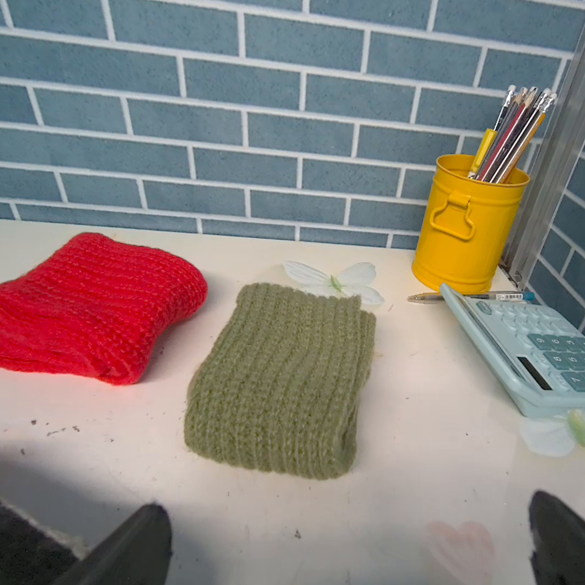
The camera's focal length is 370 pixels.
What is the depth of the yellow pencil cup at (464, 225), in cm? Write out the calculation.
Physical span ≈ 8.7 cm
Edge pixels: (425, 214), (506, 238)
Apparent span = sqrt((506 - 425)^2 + (238 - 214)^2) = 84 px
Distance = focal length * physical span / apparent span = 370 * 8.7 / 84 = 38.3 cm
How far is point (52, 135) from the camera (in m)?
0.42
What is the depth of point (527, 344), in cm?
31.7
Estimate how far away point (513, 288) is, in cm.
43.8
